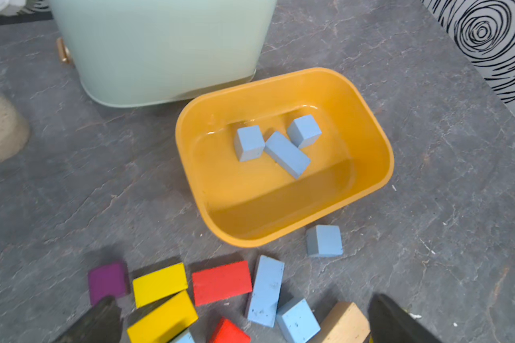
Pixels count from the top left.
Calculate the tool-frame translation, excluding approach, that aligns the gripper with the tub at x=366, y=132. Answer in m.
right: 0.161 meters / down: 0.053 meters

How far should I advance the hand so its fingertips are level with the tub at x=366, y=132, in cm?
26.1 centimeters

